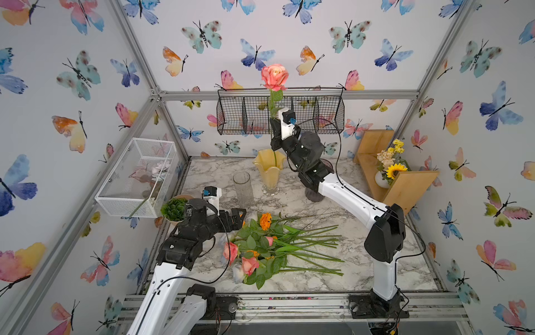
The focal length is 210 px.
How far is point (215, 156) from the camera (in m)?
1.26
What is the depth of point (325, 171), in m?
0.62
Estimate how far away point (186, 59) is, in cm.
86.1
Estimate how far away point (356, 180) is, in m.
1.13
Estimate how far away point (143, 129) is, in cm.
83.1
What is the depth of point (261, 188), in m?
1.09
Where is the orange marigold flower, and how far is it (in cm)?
(265, 219), 88.0 cm
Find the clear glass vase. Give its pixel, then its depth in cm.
(242, 179), 95.5 cm
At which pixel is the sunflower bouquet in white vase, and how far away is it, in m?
(389, 167), 0.836 m
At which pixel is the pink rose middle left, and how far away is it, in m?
(231, 250), 0.768 m
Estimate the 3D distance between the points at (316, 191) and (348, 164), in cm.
65.9
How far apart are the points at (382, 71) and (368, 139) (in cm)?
31.6
